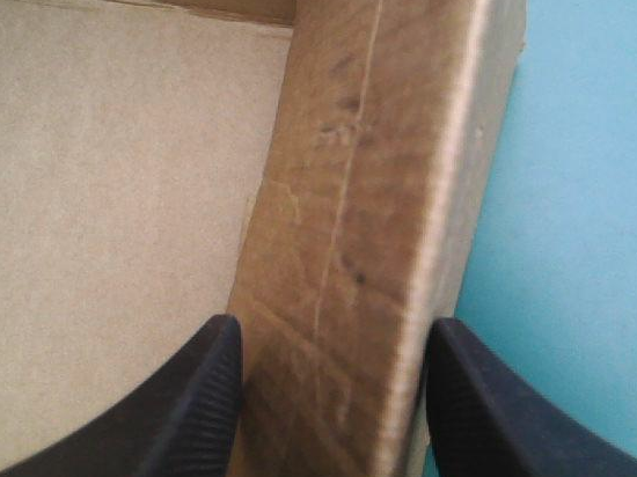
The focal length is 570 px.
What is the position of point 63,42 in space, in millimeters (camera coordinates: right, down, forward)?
(-95, -73, 213)

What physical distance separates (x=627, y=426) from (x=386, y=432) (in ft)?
0.327

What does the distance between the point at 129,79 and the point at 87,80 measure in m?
0.017

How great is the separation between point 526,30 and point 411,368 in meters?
0.126

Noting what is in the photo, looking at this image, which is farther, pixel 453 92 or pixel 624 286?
pixel 624 286

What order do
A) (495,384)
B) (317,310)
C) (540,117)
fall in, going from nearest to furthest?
(495,384) < (317,310) < (540,117)

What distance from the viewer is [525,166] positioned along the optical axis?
17.3 centimetres

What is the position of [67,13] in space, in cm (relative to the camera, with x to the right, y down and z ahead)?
(-9.4, -8.5, 21.4)

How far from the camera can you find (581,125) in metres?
0.170

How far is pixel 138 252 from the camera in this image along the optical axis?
7.87 inches

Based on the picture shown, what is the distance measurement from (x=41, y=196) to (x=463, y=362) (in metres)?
0.172

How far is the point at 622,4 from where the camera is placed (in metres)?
0.170

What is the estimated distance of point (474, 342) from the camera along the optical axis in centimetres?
10.6

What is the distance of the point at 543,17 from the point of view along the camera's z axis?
0.175 m

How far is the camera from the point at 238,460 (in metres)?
0.148

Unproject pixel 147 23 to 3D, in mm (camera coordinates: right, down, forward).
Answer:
(-62, -78, 205)

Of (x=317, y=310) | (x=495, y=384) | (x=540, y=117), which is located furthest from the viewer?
(x=540, y=117)

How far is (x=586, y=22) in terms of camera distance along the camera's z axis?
0.564ft

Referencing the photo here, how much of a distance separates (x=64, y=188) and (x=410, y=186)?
0.152 meters

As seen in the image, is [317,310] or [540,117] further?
[540,117]

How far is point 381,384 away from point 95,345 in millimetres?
134

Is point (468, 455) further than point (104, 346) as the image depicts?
No

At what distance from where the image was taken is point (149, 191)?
0.200m
